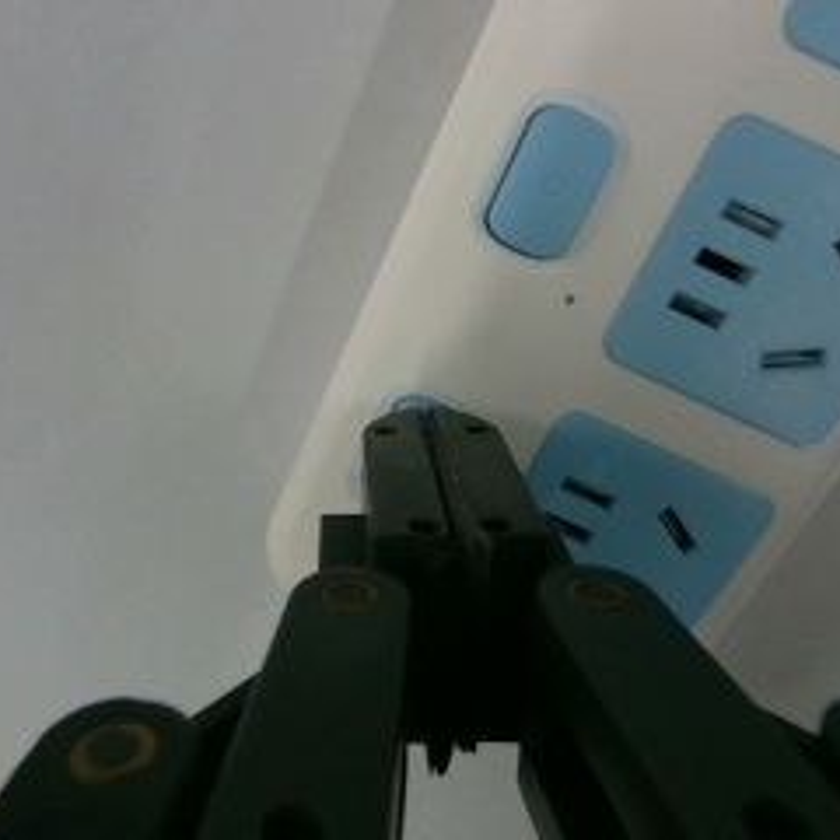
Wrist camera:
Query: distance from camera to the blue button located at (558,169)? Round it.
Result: 4 inches
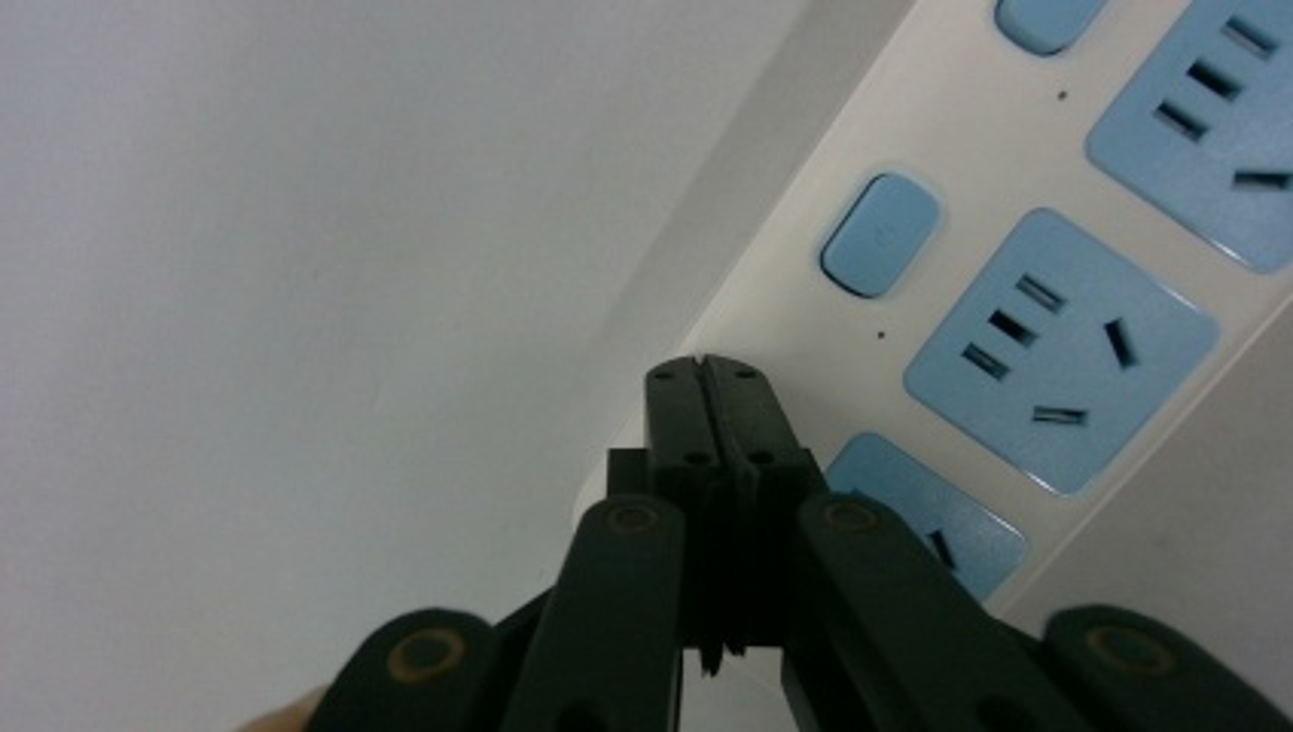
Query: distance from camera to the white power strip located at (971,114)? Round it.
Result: 4 inches
